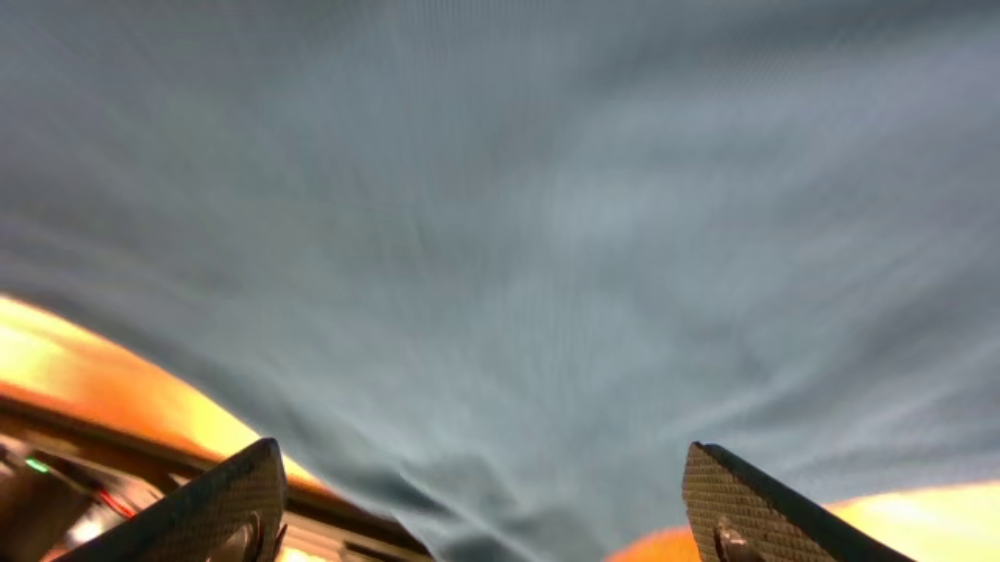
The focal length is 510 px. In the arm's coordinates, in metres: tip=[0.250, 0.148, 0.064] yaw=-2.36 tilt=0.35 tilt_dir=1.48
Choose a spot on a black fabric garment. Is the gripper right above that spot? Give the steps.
Black fabric garment: pixel (522, 241)
Going straight down, the gripper lands at: (565, 246)
Error right in the picture ≈ -0.013 m
Error up in the picture ≈ -0.001 m
Picture right, in the arm's axes = (cos(yaw), sin(yaw)) = (cos(-2.36), sin(-2.36)) = (-0.710, -0.704)
Picture up, in the arm's axes = (-sin(yaw), cos(yaw)) = (0.704, -0.710)
Move = error right × picture right + error up × picture up = -0.013 × (-0.710, -0.704) + (-0.001) × (0.704, -0.710) = (0.009, 0.010) m
Target = tip + move = (0.250, 0.148) + (0.009, 0.010) = (0.259, 0.158) m
Distance to move = √(0.009² + 0.010²) = 0.013 m
Lined up (within 0.02 m)? 0.013 < 0.02, so yes
